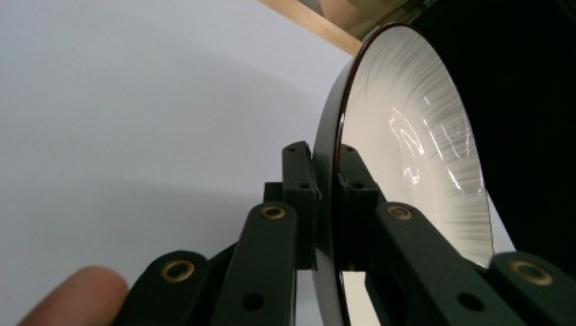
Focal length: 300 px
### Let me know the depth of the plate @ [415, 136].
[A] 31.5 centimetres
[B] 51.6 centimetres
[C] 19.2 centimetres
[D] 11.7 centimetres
[C]

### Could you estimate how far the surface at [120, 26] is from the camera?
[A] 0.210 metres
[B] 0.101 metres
[A]

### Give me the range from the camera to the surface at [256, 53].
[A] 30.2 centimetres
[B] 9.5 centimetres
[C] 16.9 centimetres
[A]

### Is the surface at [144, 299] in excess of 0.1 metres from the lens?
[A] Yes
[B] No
[B]

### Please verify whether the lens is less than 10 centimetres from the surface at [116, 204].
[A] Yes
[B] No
[B]

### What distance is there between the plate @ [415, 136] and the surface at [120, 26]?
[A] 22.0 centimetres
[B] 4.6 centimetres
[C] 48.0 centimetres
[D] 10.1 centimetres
[A]

